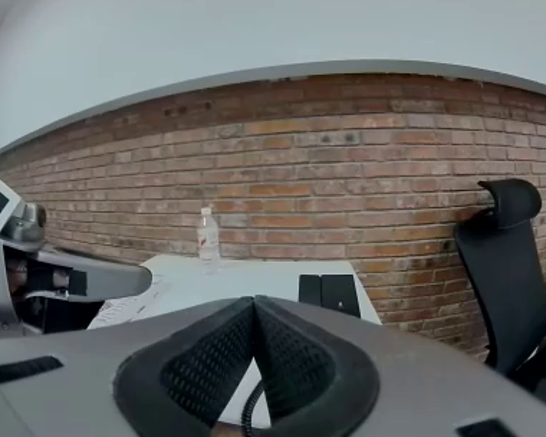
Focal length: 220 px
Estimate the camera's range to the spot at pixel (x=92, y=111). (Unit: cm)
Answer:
It's about 74.9cm away.
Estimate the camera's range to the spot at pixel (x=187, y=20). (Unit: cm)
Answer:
It's about 58.2cm away.
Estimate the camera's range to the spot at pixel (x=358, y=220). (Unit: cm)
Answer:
It's about 77.9cm away.
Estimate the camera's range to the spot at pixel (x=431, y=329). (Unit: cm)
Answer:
It's about 82.1cm away.
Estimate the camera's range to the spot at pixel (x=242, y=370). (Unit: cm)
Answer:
It's about 10.2cm away.
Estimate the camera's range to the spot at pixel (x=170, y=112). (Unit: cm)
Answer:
It's about 80.1cm away.
